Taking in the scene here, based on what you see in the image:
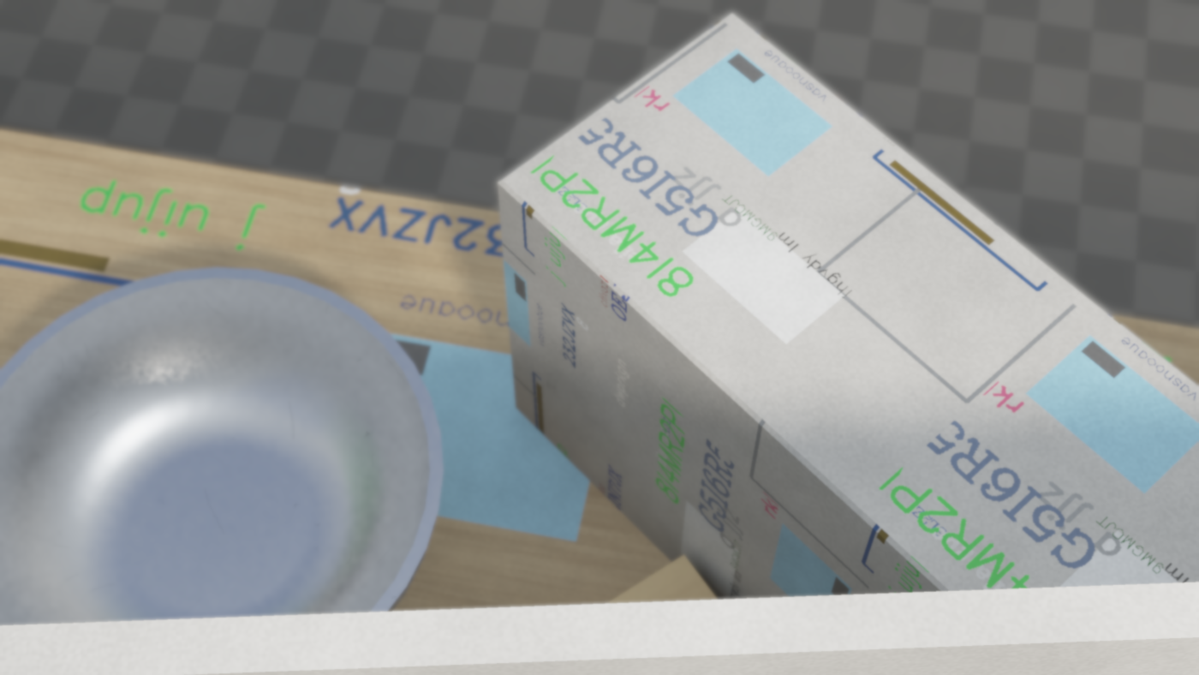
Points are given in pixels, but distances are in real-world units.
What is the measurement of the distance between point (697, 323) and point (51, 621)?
0.166m

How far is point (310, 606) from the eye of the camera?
393mm

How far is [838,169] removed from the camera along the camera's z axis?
0.343 m

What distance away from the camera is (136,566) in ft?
1.306

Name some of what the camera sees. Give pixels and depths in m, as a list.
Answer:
- bowl (212, 456): 0.413 m

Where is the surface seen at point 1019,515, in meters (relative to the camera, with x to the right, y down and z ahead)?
(0.074, 0.031, 0.304)

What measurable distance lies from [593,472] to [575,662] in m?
0.193

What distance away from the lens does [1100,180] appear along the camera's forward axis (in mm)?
1471

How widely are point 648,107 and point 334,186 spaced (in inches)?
5.31

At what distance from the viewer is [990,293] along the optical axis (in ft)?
1.076

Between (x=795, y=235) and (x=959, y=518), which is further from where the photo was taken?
(x=795, y=235)

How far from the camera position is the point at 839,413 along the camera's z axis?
1.032 feet

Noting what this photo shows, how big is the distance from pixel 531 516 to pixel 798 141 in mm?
118

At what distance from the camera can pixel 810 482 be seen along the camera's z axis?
12.31 inches

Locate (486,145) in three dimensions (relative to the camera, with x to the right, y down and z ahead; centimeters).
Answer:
(-9.8, -16.7, 148.8)

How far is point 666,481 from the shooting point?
0.372 m

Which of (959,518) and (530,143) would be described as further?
(530,143)

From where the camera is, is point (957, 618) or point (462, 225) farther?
point (462, 225)
